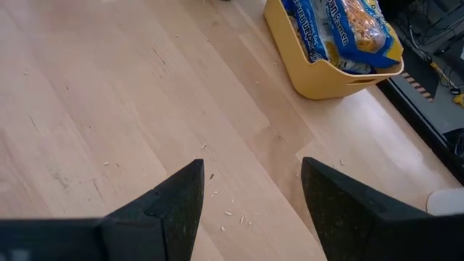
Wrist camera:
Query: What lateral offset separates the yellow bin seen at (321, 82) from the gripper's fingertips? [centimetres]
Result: 10.3 cm to the right
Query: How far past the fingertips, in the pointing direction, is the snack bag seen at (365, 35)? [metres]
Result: 0.187 m
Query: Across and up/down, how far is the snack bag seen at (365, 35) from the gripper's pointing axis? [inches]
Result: 5.5 in to the right, 2.5 in up
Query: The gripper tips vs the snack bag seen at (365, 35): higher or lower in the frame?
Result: lower
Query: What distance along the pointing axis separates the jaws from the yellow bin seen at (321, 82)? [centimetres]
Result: 20.1 cm
